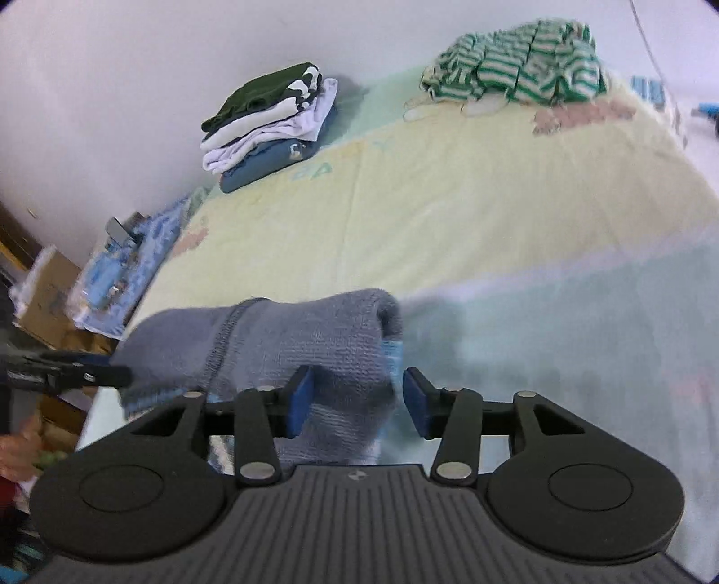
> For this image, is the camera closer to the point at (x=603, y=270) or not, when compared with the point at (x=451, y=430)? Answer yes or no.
no
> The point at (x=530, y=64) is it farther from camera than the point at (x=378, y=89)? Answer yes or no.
no
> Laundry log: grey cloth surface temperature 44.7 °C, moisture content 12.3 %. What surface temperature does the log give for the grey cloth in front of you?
44.7 °C
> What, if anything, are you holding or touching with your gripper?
The gripper doesn't appear to be holding anything, though a grey cloth lies just beyond its fingers.
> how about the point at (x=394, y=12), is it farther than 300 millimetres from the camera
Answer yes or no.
yes
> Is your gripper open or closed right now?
It is open.
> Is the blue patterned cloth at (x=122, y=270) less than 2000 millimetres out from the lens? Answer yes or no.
yes
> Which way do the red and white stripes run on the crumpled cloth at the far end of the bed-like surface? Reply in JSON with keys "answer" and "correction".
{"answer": null, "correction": "The crumpled striped cloth is green and white, not red and white."}
